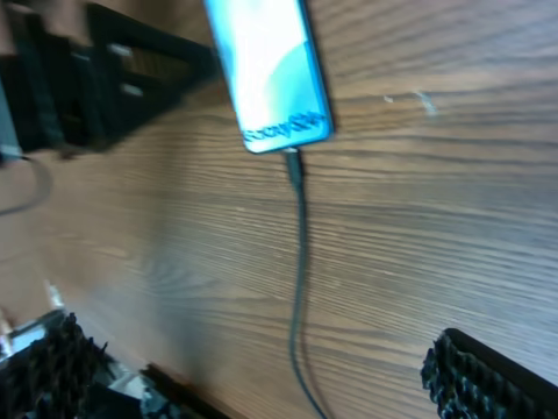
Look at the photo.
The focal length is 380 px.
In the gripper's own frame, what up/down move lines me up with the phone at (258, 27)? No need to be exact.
Shift 3 inches up.
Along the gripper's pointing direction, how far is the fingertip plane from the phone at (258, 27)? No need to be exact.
The phone at (258, 27): 7 inches.
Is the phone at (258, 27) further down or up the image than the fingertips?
In the image, the phone at (258, 27) appears further up.
